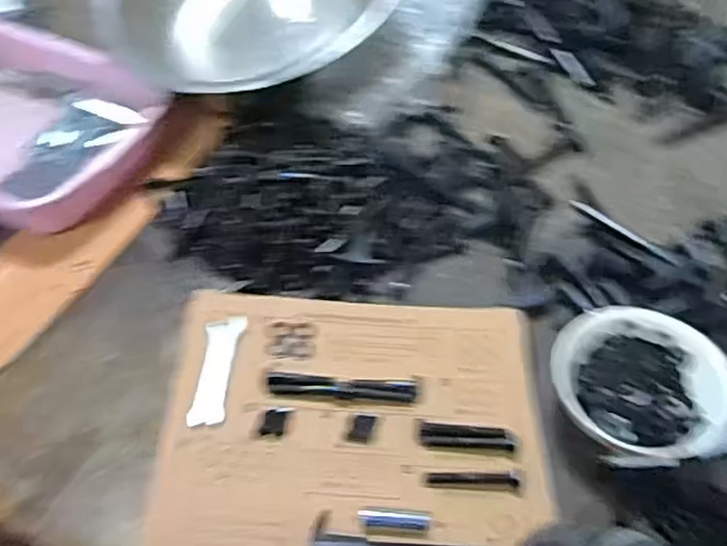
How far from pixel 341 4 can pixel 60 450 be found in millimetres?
651

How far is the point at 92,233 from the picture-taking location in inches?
27.23

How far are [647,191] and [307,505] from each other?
52.1 centimetres

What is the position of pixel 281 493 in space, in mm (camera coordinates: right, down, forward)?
(-64, 171, 486)

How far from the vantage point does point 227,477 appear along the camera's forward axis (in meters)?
0.492

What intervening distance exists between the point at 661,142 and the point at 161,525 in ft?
2.325

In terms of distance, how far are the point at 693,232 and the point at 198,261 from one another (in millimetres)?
516

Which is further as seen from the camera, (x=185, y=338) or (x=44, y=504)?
(x=185, y=338)

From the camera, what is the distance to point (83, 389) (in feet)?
1.861

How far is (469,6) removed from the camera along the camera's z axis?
2.726ft

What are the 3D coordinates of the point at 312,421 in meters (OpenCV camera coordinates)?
(-0.042, 0.124, 0.530)

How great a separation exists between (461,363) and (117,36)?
1.858 feet

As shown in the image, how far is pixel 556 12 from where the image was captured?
97.3cm

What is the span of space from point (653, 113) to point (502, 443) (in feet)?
1.717

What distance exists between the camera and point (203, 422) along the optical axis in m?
0.523

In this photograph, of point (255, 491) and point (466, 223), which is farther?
point (466, 223)

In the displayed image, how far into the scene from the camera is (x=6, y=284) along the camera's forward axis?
662 millimetres

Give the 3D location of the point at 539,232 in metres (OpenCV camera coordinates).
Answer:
(0.180, -0.036, 0.697)

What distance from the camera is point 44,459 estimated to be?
1.703ft

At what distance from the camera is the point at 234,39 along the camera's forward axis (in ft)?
2.931

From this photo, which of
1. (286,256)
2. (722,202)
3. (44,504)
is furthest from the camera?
(722,202)

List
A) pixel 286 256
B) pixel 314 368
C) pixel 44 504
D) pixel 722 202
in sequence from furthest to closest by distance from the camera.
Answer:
pixel 722 202 → pixel 286 256 → pixel 314 368 → pixel 44 504
